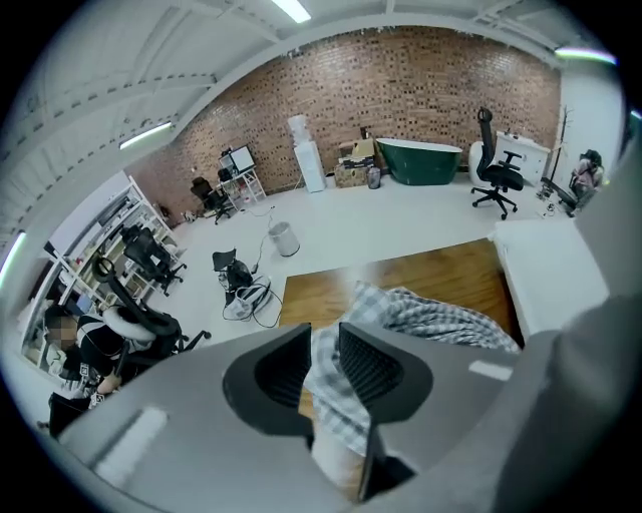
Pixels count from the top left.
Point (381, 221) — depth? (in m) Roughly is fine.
1.7 meters
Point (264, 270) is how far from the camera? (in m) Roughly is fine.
1.6 meters
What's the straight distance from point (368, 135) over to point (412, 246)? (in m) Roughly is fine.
2.1 meters
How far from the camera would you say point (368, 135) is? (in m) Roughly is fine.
2.2 meters
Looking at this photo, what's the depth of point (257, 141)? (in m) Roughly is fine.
2.6 meters
